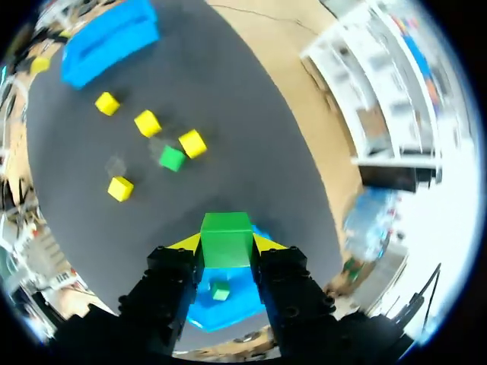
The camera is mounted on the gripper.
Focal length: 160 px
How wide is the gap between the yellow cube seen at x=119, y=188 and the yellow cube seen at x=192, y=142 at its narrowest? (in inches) 4.4 in
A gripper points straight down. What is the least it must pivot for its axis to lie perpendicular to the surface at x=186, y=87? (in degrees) 0 deg
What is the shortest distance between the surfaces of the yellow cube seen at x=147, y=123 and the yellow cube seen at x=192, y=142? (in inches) 1.6 in
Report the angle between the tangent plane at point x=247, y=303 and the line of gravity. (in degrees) 2 deg
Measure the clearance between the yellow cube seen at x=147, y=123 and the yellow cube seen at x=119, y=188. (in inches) 3.2 in
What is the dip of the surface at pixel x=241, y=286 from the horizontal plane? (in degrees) 2 deg
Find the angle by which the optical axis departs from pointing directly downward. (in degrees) 15 deg
